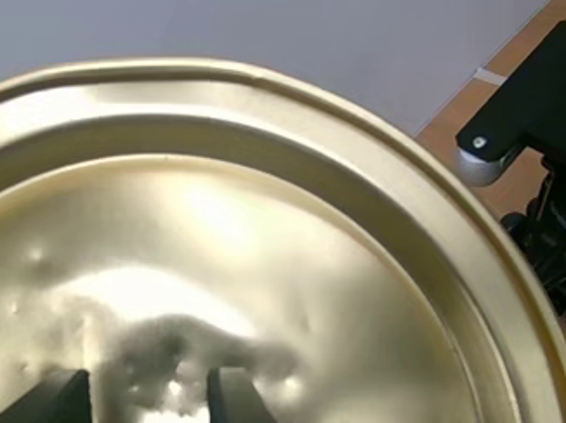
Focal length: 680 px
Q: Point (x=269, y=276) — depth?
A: 13.9 cm
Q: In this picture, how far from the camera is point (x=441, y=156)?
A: 60.4 cm
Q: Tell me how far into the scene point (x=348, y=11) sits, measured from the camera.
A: 51.2 cm
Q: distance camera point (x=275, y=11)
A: 46.6 cm
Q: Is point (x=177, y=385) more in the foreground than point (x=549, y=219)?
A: yes
